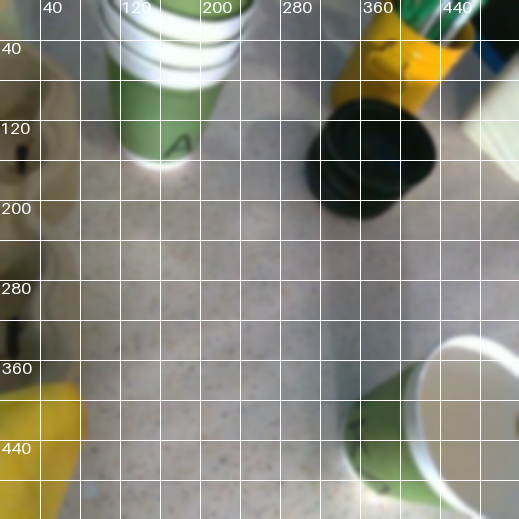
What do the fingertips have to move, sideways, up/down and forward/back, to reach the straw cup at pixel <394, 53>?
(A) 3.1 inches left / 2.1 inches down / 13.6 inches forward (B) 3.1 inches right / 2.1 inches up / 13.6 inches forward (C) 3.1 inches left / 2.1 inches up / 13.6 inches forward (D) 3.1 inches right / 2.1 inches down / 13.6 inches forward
(B) 3.1 inches right / 2.1 inches up / 13.6 inches forward
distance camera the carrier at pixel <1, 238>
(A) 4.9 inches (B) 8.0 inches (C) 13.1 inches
(B) 8.0 inches
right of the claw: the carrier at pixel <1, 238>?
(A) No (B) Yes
(A) No
